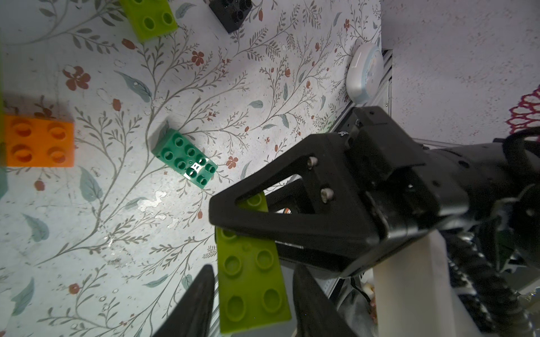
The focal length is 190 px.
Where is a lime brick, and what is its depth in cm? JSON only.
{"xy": [250, 303], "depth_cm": 8.0}
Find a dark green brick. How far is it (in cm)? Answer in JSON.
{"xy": [184, 158], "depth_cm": 19.9}
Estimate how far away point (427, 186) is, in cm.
7.9
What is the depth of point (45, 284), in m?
0.17
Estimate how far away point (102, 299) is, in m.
0.20
